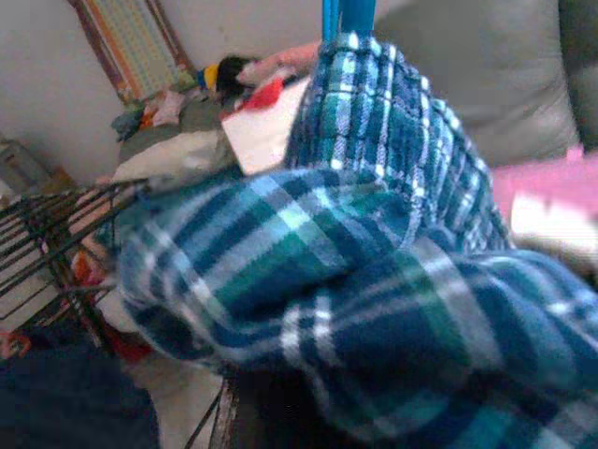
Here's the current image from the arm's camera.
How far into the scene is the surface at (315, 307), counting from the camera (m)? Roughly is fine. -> About 0.06 m.
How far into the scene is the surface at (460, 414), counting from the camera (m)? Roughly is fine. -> About 0.06 m.
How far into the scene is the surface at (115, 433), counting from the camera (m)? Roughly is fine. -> About 0.60 m.
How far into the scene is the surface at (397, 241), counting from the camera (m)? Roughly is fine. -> About 0.07 m.
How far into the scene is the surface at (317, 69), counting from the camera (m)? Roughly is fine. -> About 0.10 m.
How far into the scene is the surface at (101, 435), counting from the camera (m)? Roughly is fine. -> About 0.57 m.
